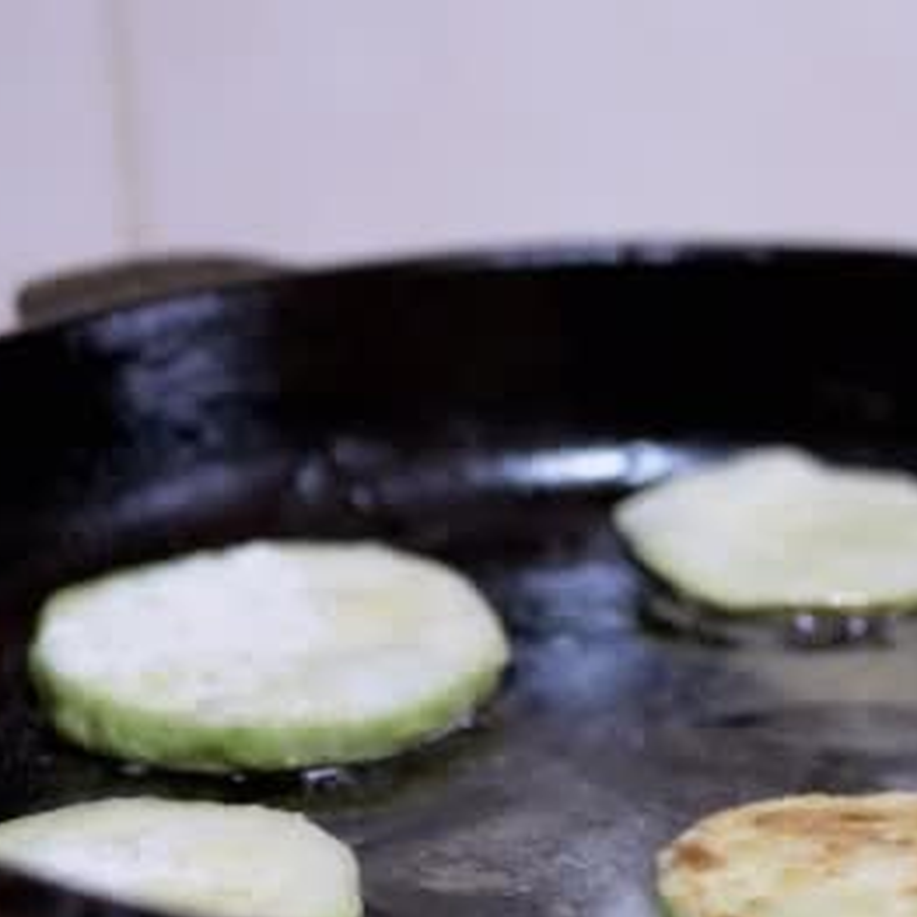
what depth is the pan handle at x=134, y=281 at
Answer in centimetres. 56.9 centimetres
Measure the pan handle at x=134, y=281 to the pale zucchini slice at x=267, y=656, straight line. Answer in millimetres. 77 millimetres
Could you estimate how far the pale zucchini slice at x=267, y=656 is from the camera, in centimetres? 52.1 centimetres
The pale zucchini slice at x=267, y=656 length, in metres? 0.064 metres
